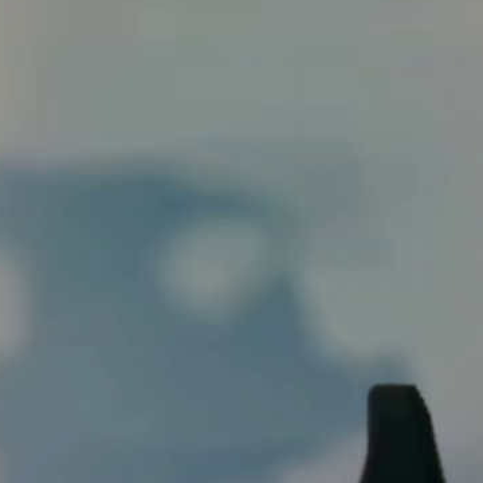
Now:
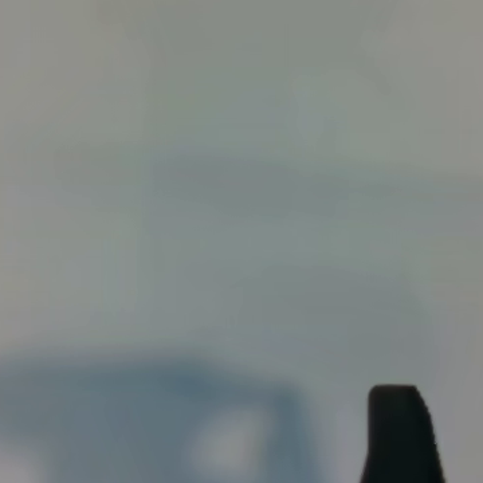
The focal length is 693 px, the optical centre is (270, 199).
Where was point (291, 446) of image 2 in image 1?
[253, 356]
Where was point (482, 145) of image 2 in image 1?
[437, 2]
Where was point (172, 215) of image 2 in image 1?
[98, 119]
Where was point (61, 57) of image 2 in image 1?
out of view
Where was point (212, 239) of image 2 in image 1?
[146, 143]
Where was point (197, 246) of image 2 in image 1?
[131, 152]
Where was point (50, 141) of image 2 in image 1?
out of view
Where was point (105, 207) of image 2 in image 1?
[21, 117]
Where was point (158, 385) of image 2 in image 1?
[107, 310]
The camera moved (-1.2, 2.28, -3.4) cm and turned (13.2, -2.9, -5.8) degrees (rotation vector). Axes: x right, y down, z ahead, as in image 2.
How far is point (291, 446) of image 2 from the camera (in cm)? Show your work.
Same point in image 1: (253, 356)
Lens distortion: small
With the camera's turn undone = (253, 356) rotated by (-13.2, 2.9, 5.8) degrees = (263, 535)
Shift in y = 535 - 446 = 89 px
Pixels from centre = 535 - 199 = 336 px
Depth = (focal length * move down - pixels from centre * move ahead) / shift = (693 * 2.28 - 336 * (-3.4)) / 89 = (1580.04 - (-1142.4)) / 89 = 2722.44 / 89 = 30.6 cm
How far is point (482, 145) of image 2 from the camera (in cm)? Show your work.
Same point in image 1: (437, 2)
Lens distortion: small
With the camera's turn undone = (437, 2) rotated by (-13.2, 2.9, 5.8) degrees = (479, 184)
Shift in y = 184 - 145 = 39 px
Pixels from centre = 184 - 199 = -15 px
Depth = (focal length * move down - pixels from centre * move ahead) / shift = (693 * 2.28 - (-15) * (-3.4)) / 39 = (1580.04 - 51) / 39 = 1529.04 / 39 = 39.2 cm
